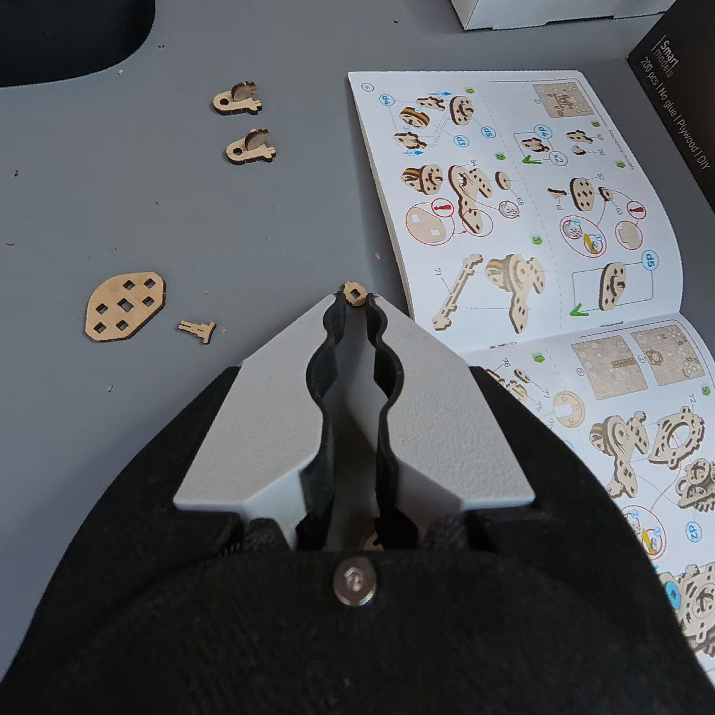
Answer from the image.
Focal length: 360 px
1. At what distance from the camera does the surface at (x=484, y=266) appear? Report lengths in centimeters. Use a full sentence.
In camera coordinates, the surface at (x=484, y=266) has a depth of 15.4 centimetres.
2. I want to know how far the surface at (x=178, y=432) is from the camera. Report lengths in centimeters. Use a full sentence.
The camera sees the surface at (x=178, y=432) at a depth of 8.0 centimetres.
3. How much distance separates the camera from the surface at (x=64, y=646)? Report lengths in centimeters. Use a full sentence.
The scene depth at the surface at (x=64, y=646) is 5.1 centimetres.
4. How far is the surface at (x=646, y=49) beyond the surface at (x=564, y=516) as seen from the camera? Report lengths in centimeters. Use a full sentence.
Subtracting the depth of the surface at (x=564, y=516) from that of the surface at (x=646, y=49) gives 13.2 centimetres.
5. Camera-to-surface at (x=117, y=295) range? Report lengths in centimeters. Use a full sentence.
From the viewpoint of this photo, the surface at (x=117, y=295) is 13.8 centimetres away.
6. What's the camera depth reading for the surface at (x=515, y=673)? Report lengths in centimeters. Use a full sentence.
The range from the camera to the surface at (x=515, y=673) is 4.5 centimetres.
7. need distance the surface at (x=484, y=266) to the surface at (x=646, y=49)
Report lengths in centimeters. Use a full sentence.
The segment joining the surface at (x=484, y=266) and the surface at (x=646, y=49) has a length of 18.7 centimetres.
